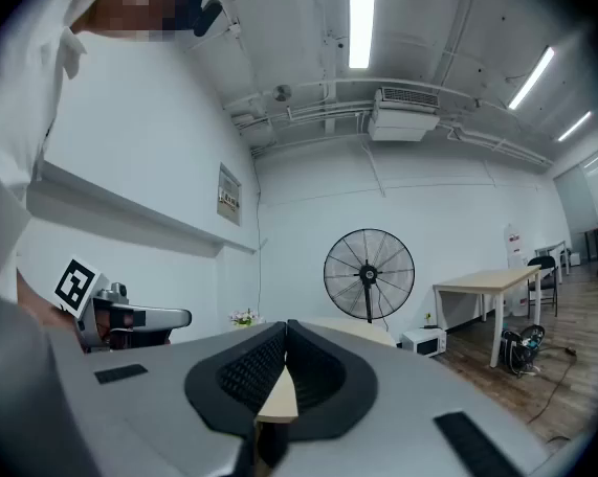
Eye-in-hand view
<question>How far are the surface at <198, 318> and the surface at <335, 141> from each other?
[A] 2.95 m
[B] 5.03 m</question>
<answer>[A]</answer>
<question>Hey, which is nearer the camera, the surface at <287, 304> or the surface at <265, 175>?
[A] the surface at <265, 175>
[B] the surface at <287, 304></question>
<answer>[B]</answer>
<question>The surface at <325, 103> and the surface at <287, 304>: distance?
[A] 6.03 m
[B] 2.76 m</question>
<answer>[B]</answer>
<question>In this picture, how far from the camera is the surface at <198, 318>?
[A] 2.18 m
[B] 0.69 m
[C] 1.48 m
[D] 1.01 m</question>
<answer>[D]</answer>
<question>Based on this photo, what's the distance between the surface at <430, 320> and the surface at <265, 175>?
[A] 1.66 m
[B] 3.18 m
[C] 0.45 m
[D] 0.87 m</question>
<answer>[B]</answer>
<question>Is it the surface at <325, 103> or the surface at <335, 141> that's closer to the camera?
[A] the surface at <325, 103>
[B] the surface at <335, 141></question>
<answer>[A]</answer>
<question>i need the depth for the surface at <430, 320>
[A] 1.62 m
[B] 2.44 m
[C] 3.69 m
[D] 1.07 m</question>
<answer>[A]</answer>
